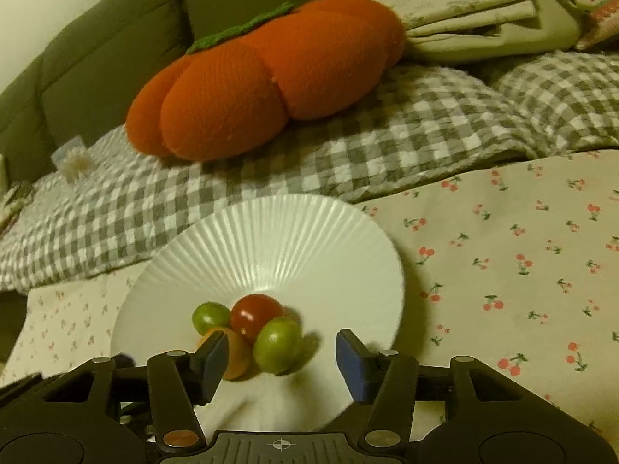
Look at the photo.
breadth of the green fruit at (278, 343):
0.026 m.
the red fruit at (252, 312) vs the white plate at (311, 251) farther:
The white plate.
